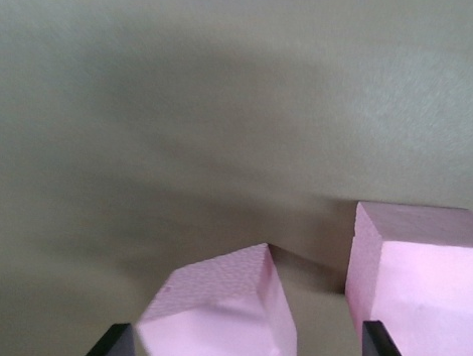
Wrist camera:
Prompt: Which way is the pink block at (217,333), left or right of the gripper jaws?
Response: The pink block at (217,333)? left.

